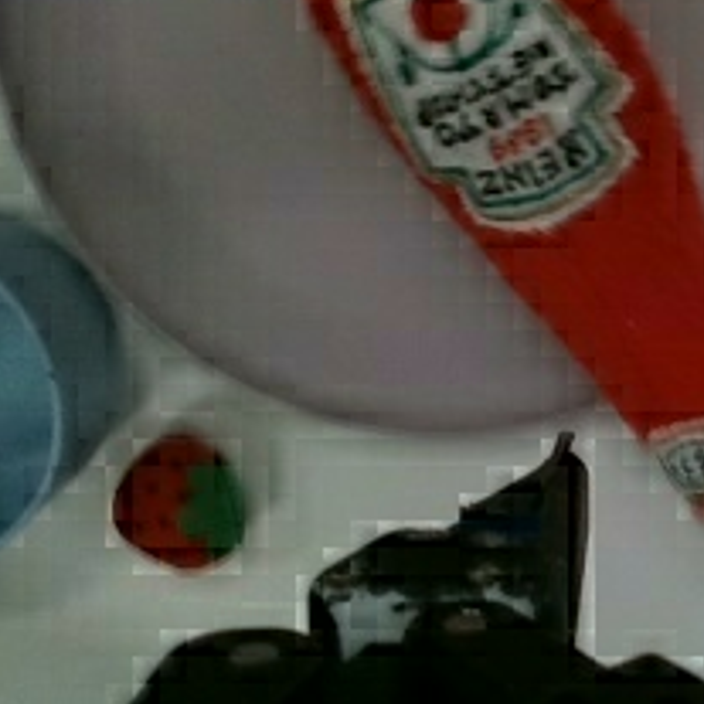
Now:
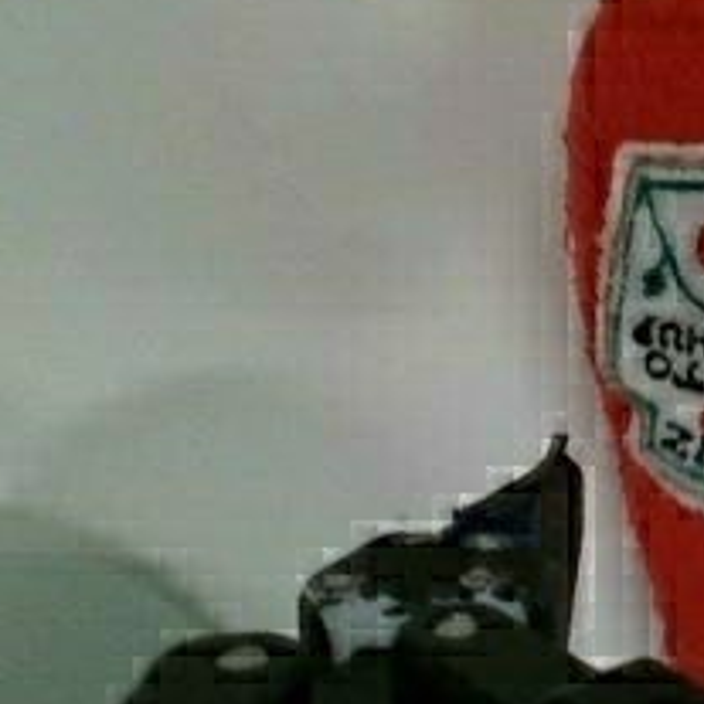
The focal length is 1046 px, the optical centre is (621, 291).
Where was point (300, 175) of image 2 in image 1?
out of view
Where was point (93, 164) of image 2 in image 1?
out of view
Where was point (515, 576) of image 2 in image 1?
on the gripper
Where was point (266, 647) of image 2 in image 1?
on the gripper
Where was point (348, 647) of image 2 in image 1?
on the gripper
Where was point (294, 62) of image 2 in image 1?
out of view
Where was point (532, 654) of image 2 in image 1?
on the gripper
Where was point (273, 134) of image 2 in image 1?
out of view
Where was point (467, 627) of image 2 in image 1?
on the gripper
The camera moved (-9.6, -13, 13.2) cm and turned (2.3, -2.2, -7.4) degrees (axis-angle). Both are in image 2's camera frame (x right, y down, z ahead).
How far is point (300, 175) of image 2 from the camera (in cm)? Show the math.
In image 1: out of view, so can't triangulate
Depth by eye ≈ 22.0 cm
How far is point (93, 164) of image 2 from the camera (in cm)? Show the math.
In image 1: out of view, so can't triangulate
Depth by eye ≈ 22.1 cm
